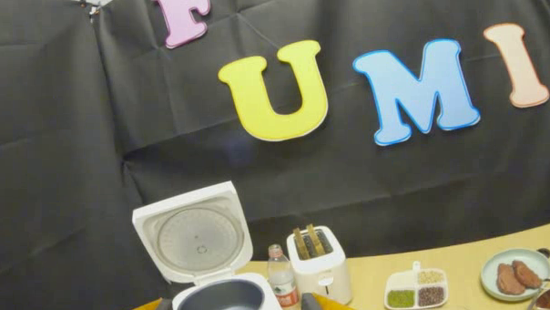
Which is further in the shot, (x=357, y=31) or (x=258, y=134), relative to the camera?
(x=258, y=134)

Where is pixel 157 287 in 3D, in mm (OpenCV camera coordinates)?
(-508, 675, 1098)

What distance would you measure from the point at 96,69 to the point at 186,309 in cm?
120.3

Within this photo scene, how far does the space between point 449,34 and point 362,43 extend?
0.990 ft

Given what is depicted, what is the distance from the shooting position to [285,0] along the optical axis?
89.7 cm

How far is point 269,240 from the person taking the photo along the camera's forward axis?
1.07 metres

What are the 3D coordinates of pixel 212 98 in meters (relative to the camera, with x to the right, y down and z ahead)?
(-0.226, -0.241, 1.039)

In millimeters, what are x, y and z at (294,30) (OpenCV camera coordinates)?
(79, -481, 912)

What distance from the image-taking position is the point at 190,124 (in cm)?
107.7

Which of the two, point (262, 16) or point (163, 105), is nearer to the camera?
point (262, 16)

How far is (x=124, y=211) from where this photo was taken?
1074mm

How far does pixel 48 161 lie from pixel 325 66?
1.03 m

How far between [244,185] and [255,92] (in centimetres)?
38.3

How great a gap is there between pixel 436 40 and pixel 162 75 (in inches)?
40.36

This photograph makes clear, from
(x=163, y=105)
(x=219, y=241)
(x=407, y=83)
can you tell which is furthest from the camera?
(x=163, y=105)

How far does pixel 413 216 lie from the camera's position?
36.06 inches

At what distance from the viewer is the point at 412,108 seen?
82.6 cm

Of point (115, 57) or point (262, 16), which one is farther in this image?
point (115, 57)

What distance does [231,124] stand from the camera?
103.3 cm

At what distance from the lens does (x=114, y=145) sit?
3.690ft

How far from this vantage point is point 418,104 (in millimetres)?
816

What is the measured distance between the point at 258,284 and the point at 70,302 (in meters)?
0.69

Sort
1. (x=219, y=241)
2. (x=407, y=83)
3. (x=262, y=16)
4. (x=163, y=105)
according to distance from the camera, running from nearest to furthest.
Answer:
(x=219, y=241) → (x=407, y=83) → (x=262, y=16) → (x=163, y=105)
